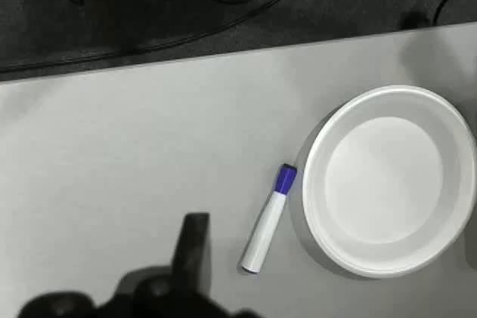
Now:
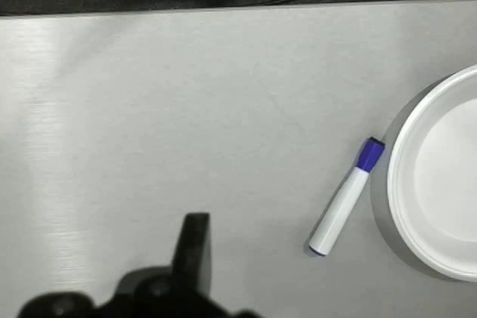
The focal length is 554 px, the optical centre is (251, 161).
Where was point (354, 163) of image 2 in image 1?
[272, 188]
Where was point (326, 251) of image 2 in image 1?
[257, 268]
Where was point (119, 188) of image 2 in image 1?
[61, 236]
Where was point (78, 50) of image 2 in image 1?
[10, 114]
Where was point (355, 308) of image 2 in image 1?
[288, 316]
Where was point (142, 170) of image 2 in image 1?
[81, 217]
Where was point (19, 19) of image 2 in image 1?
out of view
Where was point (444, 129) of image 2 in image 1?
[344, 149]
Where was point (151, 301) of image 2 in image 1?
on the gripper
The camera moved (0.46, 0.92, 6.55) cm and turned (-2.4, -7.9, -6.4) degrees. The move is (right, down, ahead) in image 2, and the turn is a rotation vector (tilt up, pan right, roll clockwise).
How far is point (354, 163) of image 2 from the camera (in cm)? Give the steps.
Match in image 1: (272, 188)
Lens distortion: small
Without the rotation = (272, 188) rotated by (2.4, 7.9, 6.4) degrees = (347, 172)
Parallax in y = 172 − 163 = 9 px, too small to triangulate
Depth ≈ 55.6 cm
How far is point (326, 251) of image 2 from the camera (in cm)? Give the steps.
Match in image 1: (257, 268)
Lens distortion: small
Without the rotation = (257, 268) rotated by (2.4, 7.9, 6.4) degrees = (323, 249)
Parallax in x = 323 − 326 = -3 px, too small to triangulate
Depth ≈ 56.2 cm
